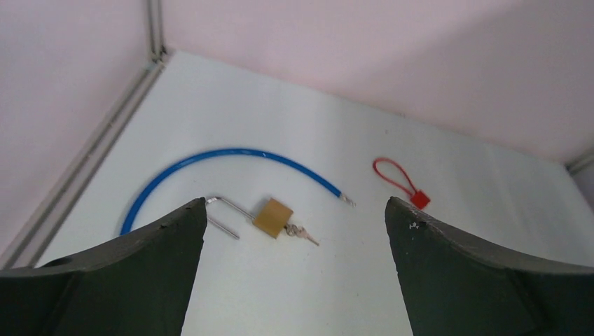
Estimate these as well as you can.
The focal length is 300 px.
> 9.7 inches forward along the gripper axis — would that still leave it short of the thin key at (302, 234)? (yes/no)
No
